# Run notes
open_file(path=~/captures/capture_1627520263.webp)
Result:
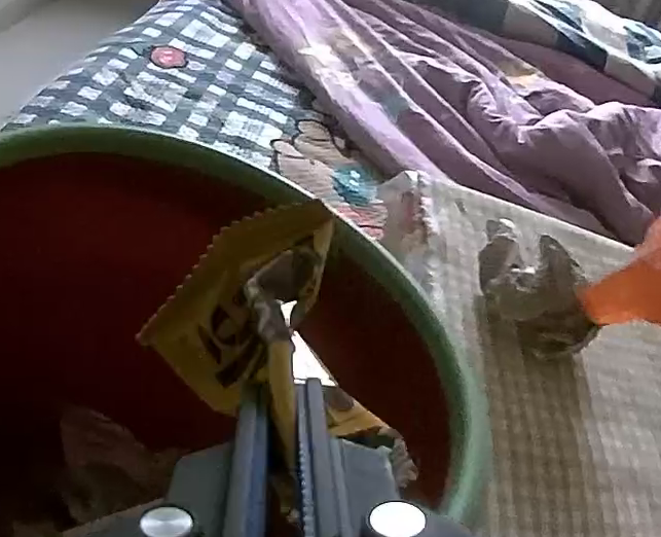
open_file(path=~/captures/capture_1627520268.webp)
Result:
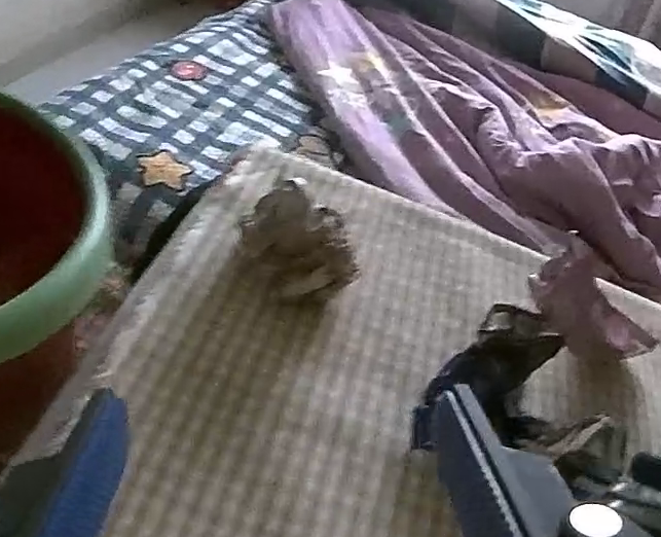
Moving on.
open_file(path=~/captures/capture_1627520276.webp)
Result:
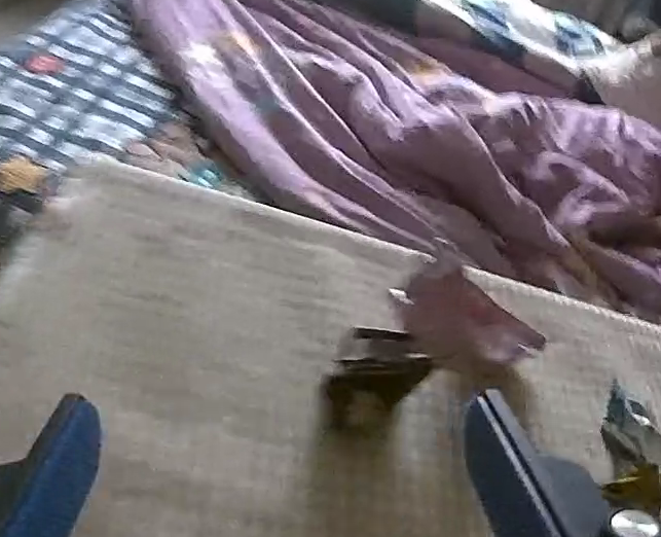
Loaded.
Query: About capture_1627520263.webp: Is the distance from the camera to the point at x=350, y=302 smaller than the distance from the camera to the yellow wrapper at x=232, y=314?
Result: No.
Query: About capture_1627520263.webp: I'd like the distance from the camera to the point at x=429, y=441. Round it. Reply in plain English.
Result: It's roughly 24 centimeters from the lens.
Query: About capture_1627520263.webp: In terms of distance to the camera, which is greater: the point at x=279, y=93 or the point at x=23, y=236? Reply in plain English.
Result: The point at x=279, y=93 is further away.
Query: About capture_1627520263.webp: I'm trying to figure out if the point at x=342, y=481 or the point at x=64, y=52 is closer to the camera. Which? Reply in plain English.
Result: The nearer one is the point at x=342, y=481.
